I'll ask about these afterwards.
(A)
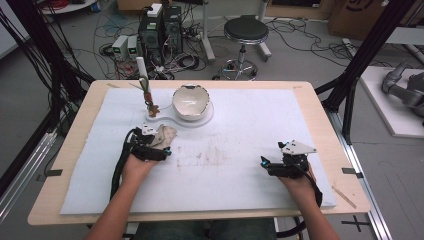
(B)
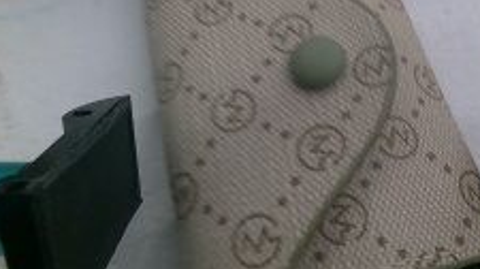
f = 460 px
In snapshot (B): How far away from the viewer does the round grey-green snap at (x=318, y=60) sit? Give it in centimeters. 8.3 cm or so.
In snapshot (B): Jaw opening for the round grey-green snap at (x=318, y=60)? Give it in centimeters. I'd put it at 1.0 cm.
